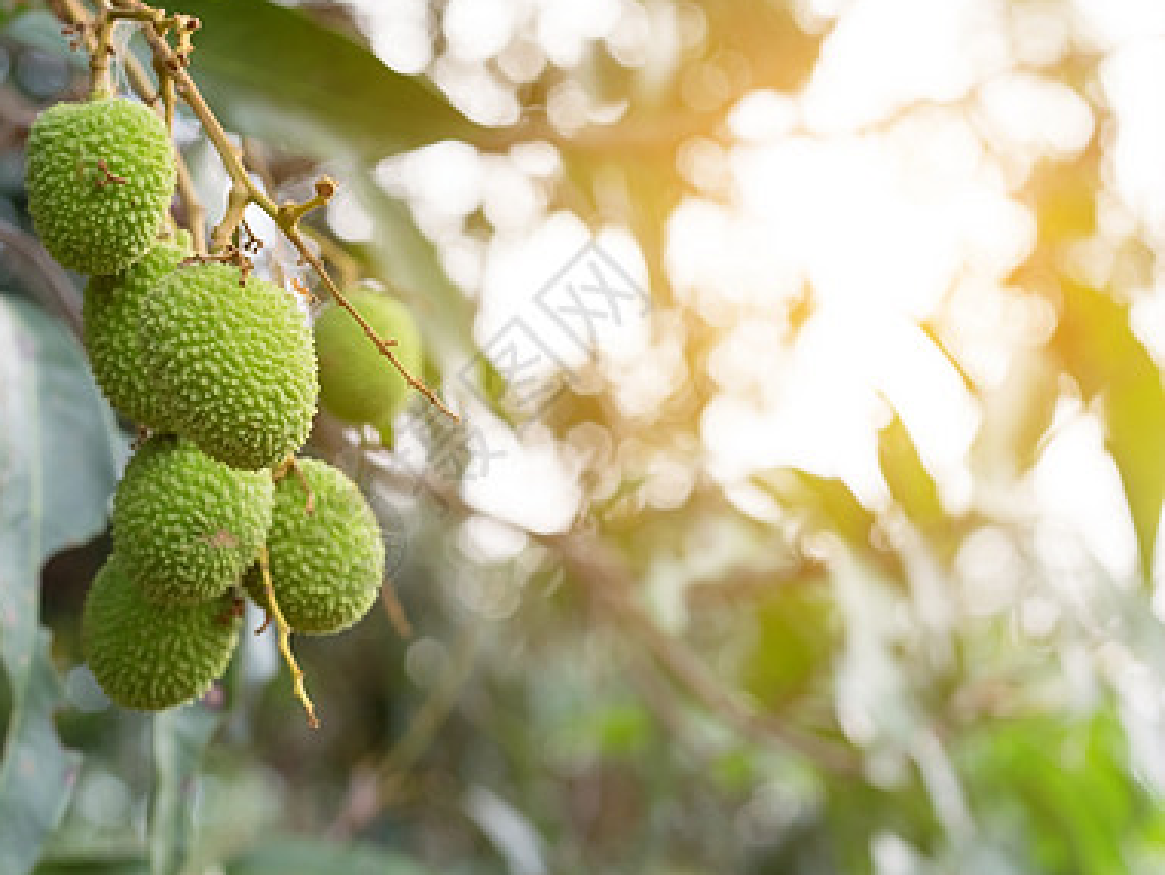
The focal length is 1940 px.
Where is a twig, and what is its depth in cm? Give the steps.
Position in the image: (285, 637)
Endpoints: (258, 552), (313, 726)
Span in pixels = √((313 - 258)² + (726 - 552)²) = 182 px
Physical span ≈ 3.1 cm
Depth = focal length × physical span / span in pixels = 1940 × 3.1 / 182 = 33.0 cm
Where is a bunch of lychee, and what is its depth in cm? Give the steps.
Position in the image: (206, 417)
Endpoints: (120, 99), (224, 668)
Span in pixels = √((224 - 120)² + (668 - 99)²) = 578 px
Physical span ≈ 9.7 cm
Depth = focal length × physical span / span in pixels = 1940 × 9.7 / 578 = 32.6 cm
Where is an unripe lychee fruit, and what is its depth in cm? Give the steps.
Position in the image: (230, 365)
Endpoints: (181, 270), (282, 460)
Span in pixels = √((282 - 181)² + (460 - 270)²) = 215 px
Physical span ≈ 3.5 cm
Depth = focal length × physical span / span in pixels = 1940 × 3.5 / 215 = 31.6 cm
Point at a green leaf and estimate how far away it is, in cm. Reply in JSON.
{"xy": [304, 78], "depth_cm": 40.9}
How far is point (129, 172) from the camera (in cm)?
31.7
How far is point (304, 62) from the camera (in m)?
0.407
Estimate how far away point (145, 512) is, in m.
0.327
